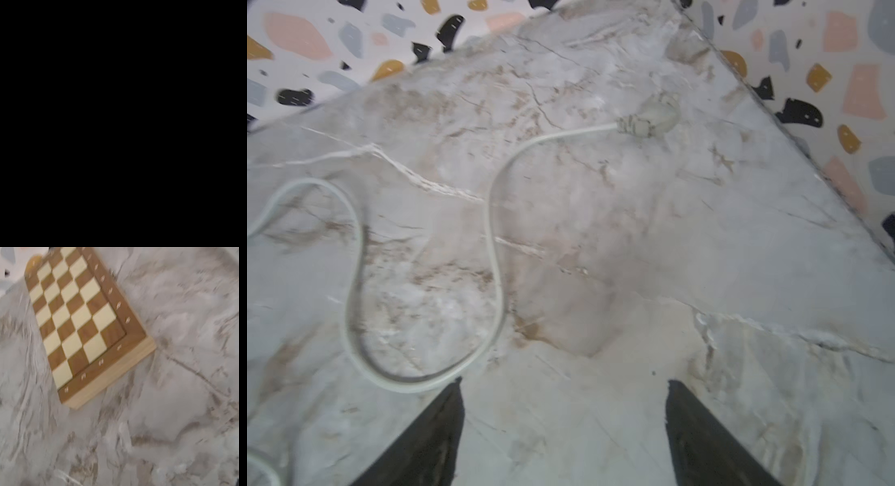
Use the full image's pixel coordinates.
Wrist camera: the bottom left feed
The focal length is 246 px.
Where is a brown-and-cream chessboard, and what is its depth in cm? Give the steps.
Location: (83, 312)
Edges: (42, 339), (119, 290)
Span in the image = sqrt((119 - 42)**2 + (339 - 290)**2) = 91 px
True span ~ 11.2 cm
Distance = focal length * true span / span in the image = 246 * 11.2 / 91 = 30.3 cm
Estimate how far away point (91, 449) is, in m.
0.261
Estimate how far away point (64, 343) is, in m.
0.293
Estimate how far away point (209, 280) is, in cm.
26.2
